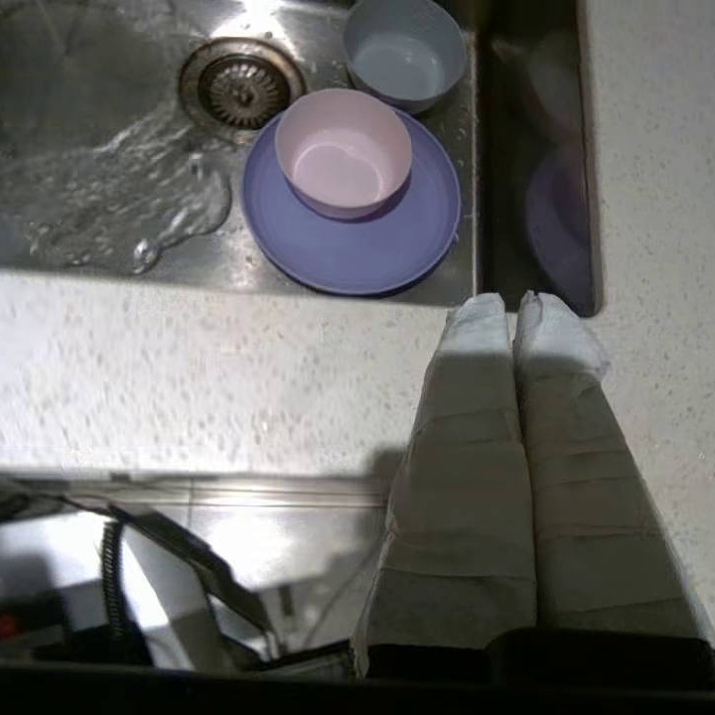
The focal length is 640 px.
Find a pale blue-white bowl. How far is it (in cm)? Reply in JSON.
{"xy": [403, 50], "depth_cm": 65.4}
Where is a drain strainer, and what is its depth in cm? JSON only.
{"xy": [241, 83], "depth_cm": 62.0}
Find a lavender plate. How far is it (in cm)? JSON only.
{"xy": [362, 243], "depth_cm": 58.4}
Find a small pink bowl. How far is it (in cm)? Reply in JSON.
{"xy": [344, 165], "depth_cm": 59.9}
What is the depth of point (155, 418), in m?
0.315
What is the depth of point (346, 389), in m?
0.340
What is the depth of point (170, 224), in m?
0.574
